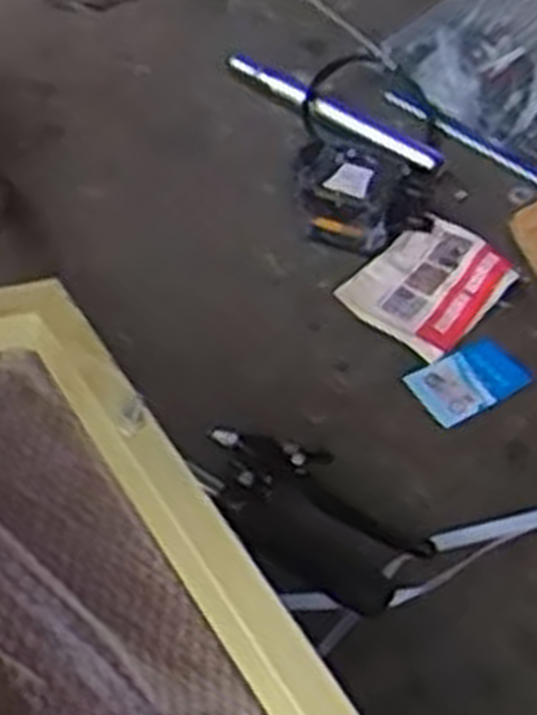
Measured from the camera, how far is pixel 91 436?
610mm

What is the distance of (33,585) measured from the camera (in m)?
0.52

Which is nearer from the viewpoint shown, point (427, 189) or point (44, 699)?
point (44, 699)

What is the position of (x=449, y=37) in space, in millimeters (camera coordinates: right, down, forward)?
(164, -293, 1150)

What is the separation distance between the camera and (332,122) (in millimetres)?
1123

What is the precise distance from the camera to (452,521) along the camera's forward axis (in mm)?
839

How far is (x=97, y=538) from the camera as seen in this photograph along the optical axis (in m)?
0.57

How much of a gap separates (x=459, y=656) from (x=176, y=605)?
291 mm

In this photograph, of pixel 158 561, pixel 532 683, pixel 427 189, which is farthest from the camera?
pixel 427 189

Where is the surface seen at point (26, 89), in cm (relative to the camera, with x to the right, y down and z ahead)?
(-23.9, -26.3, 118.8)

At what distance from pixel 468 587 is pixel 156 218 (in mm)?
432

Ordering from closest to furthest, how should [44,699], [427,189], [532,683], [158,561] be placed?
[44,699], [158,561], [532,683], [427,189]

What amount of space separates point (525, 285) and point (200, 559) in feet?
1.75

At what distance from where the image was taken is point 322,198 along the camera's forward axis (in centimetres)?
103.6

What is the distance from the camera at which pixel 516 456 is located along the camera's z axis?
0.91m

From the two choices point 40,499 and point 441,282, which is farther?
point 441,282

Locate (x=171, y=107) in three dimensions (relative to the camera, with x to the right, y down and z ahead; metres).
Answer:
(-0.093, -0.235, 1.152)

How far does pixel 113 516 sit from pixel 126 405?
0.195 ft

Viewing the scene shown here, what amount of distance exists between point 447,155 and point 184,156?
0.24 m

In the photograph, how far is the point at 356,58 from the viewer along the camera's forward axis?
1199mm

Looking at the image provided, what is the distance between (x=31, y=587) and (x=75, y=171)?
64.2cm

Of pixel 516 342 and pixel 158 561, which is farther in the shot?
pixel 516 342

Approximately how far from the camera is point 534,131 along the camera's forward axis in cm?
114.0
